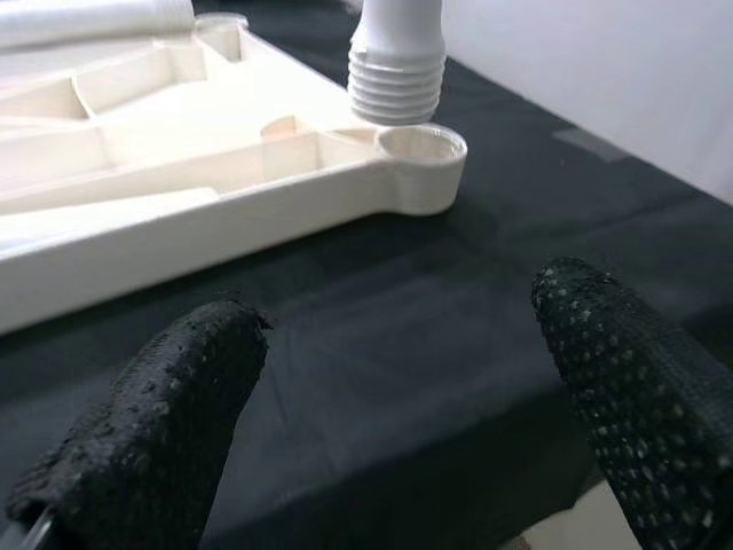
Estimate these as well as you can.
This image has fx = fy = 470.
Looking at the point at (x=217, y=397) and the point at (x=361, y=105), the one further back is the point at (x=361, y=105).
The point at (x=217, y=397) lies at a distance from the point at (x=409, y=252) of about 0.21m.
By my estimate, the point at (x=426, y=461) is 0.19m from the camera.
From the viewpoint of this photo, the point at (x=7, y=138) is 0.27m away.
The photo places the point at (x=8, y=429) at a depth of 0.19m.
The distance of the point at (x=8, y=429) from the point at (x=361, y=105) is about 0.25m.
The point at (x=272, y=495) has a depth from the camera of 0.17m.
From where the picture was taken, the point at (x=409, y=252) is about 0.28m away.
